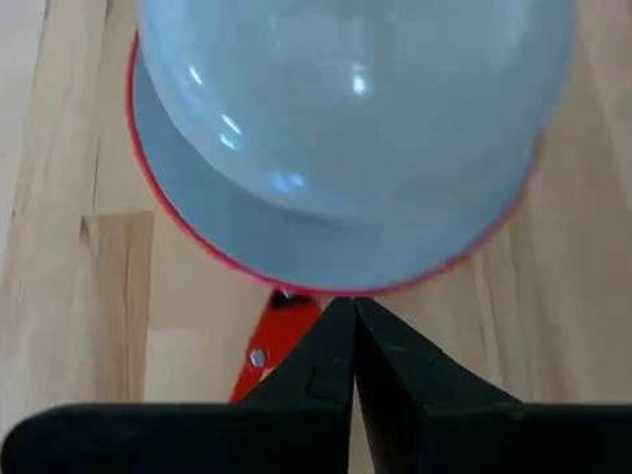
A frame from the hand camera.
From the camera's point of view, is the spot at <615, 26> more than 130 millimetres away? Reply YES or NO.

YES

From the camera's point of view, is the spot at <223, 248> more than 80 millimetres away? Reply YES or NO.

YES

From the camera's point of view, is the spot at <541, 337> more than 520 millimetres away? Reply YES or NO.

NO

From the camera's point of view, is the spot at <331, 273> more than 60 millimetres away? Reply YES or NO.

YES

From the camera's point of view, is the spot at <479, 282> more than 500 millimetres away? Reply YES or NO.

NO

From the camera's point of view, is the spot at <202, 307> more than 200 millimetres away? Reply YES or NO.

YES

